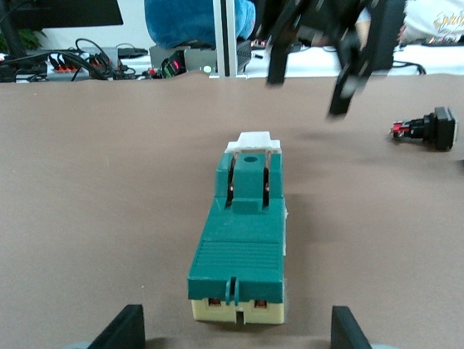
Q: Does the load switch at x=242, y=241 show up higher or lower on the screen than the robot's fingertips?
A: Higher.
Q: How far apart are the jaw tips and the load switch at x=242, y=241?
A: 43 mm.
